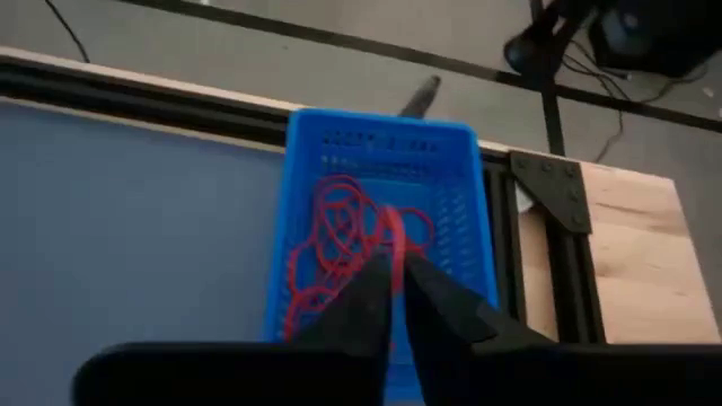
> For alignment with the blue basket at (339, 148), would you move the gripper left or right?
left
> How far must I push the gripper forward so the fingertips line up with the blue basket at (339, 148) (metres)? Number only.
0.143
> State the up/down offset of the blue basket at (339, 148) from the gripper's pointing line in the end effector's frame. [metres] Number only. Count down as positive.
-0.006
